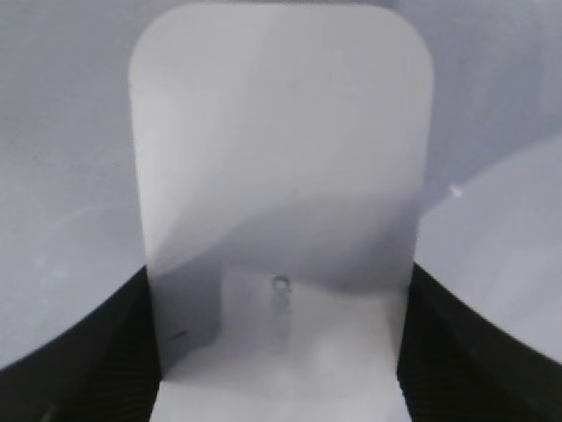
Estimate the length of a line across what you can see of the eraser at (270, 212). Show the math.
Physical size ≈ 6.0 cm
Edge pixels: (140, 212), (419, 212)
Size in the image = 419 - 140 = 279 px
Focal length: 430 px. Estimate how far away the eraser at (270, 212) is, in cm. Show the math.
Distance = focal length * physical size / size in the image = 430 * 6.0 / 279 = 9.2 cm
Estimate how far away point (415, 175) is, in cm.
9.0
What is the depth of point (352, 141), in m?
0.087
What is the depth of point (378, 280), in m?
0.098
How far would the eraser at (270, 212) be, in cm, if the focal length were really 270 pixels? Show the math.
Distance = focal length * physical size / size in the image = 270 * 6.0 / 279 = 5.8 cm
